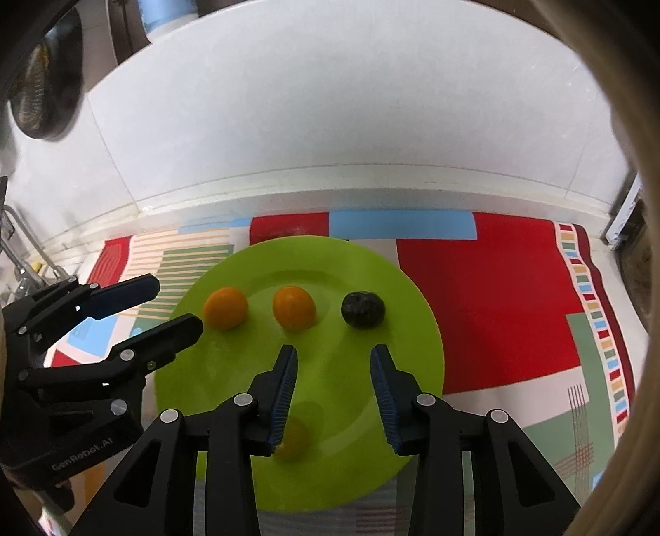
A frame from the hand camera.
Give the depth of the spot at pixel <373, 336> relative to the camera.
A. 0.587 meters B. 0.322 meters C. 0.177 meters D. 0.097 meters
C.
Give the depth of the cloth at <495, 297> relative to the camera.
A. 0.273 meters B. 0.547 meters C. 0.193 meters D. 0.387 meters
C.
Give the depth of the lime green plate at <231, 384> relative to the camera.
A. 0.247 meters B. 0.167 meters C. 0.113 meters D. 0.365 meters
B.
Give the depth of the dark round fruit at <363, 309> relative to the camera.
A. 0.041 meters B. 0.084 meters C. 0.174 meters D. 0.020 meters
C.
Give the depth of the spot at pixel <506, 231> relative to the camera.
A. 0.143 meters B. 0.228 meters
B.
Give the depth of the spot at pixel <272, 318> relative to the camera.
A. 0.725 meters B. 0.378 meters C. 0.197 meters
C.
